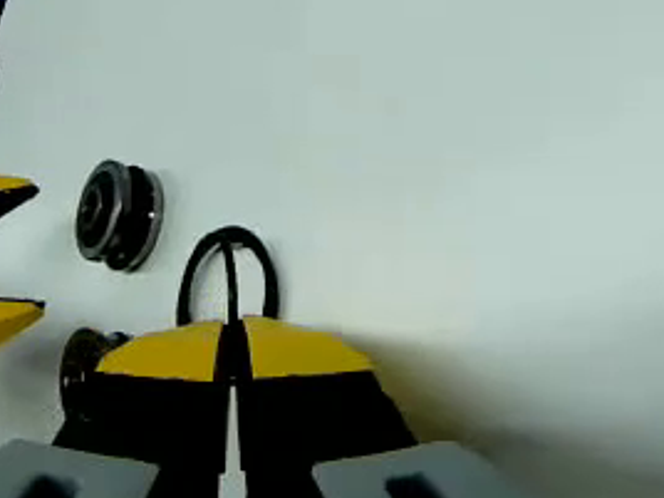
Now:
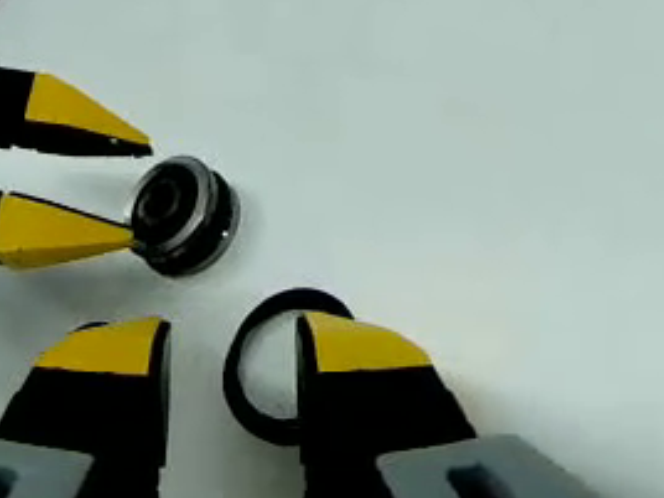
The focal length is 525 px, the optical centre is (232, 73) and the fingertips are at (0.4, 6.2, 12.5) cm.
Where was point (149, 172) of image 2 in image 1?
[84, 188]
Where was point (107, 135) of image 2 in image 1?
[0, 190]
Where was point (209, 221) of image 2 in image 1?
[130, 207]
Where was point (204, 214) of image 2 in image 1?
[122, 202]
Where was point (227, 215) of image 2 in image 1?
[149, 196]
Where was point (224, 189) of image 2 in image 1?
[138, 174]
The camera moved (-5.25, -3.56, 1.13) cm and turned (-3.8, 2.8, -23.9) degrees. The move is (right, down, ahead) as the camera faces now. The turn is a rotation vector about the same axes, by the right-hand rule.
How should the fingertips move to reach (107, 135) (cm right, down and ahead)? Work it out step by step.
In image 1: (0, 190)
Lens distortion: too large to triangulate
Depth ~ 17.5 cm
Right of the camera = (x - centre x) * depth / focal length = (107 - 232) * 17.5 / 525 = -4.2 cm
Down from the camera = (y - centre y) * depth / focal length = (135 - 73) * 17.5 / 525 = 2.1 cm
Offset = (right, down, depth) - fingertips = (-4.2, 2.1, 17.5) - (0.4, 6.2, 12.5) = (-4.6, -4.1, 5.0) cm
Between the fingers? no
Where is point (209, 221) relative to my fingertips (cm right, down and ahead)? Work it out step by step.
In image 1: (130, 207)
Lens distortion: small
With the camera's turn undone = (130, 207) rotated by (3.8, -2.8, 23.9) degrees = (66, 115)
Disparity in x = 66 - 209 = -143 px
Pixels from centre = 66 - 232 = -166 px
Depth = (focal length * move right - pixels from centre * move ahead) / disparity = (525 * (-5.25) - (-166) * 1.13) / (-143) = (-2756.25 - (-187.58)) / (-143) = -2568.67 / (-143) = 18.0 cm
Right of the camera = (x - centre x) * depth / focal length = (209 - 232) * 18.0 / 525 = -0.8 cm
Down from the camera = (y - centre y) * depth / focal length = (221 - 73) * 18.0 / 525 = 5.1 cm
Offset = (right, down, depth) - fingertips = (-0.8, 5.1, 18.0) - (0.4, 6.2, 12.5) = (-1.2, -1.1, 5.5) cm
Between the fingers? no
